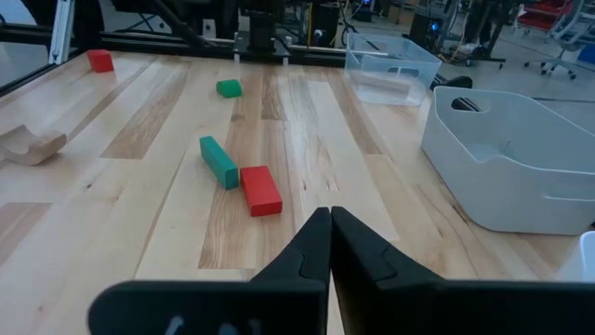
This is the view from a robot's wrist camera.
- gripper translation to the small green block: Left: 13.2 cm / up: 0.5 cm / forward: 42.0 cm
